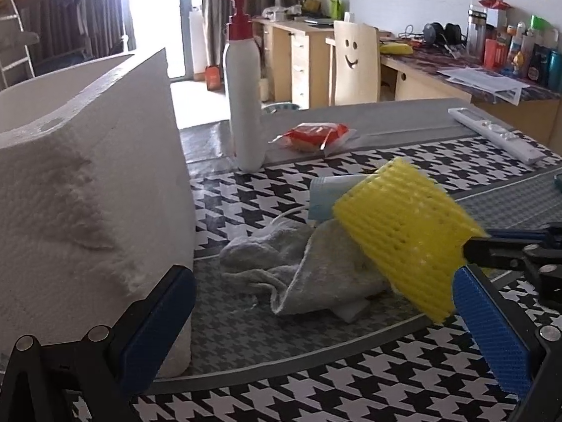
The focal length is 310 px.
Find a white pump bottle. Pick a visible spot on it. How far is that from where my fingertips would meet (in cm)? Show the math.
Where the fingertips would meet: pixel (323, 257), depth ≈ 13.1 cm
White pump bottle: pixel (243, 88), depth ≈ 30.0 cm
Forward = object depth - fingertip depth = 30.0 - 13.1 = 16.9 cm
Right of the fingertips ≈ -8.1 cm
Down from the fingertips ≈ -12.5 cm
Total distance = √(forward² + right² + down²) = √(16.9² + (-8.1)² + (-12.5)²) = 22.5 cm
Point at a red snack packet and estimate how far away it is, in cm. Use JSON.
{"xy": [316, 136], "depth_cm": 38.5}
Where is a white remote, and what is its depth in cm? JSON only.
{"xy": [498, 133], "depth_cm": 43.1}
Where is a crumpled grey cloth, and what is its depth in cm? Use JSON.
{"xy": [301, 269], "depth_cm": 19.8}
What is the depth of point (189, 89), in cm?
318.4
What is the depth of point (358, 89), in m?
1.201
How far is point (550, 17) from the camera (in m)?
0.836
